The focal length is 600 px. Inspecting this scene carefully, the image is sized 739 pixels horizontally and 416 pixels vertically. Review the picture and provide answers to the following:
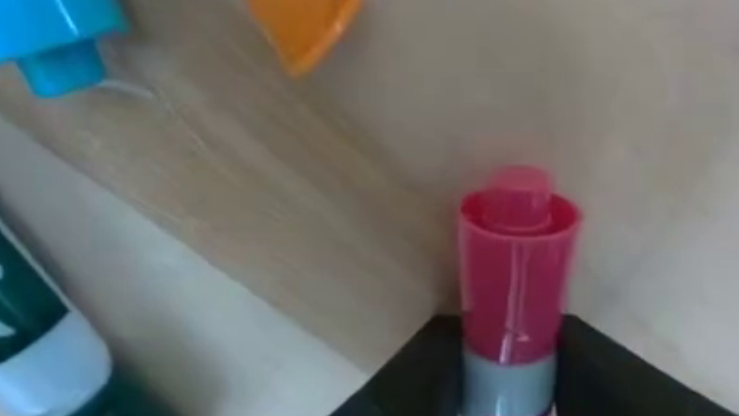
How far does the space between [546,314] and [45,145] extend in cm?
7.9

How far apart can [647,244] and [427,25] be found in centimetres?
5.1

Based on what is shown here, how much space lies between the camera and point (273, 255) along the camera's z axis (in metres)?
0.102

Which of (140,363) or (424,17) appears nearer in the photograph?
(424,17)

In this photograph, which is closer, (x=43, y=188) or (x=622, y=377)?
(x=622, y=377)

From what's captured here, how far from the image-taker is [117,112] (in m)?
0.093

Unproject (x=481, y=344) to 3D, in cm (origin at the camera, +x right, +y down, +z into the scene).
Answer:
(1.7, 2.1, 9.0)

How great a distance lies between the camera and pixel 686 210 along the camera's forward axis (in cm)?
9.2

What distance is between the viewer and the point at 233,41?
0.287 ft

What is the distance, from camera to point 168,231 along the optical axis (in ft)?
0.332

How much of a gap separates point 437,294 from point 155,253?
0.047 meters

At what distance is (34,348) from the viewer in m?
0.092

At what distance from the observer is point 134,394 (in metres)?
0.107

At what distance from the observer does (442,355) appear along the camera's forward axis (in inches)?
3.37

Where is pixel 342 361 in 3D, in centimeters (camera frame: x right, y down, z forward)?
(-0.5, 2.8, 11.0)

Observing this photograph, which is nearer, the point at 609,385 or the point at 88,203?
the point at 609,385

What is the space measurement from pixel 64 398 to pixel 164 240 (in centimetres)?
2.7
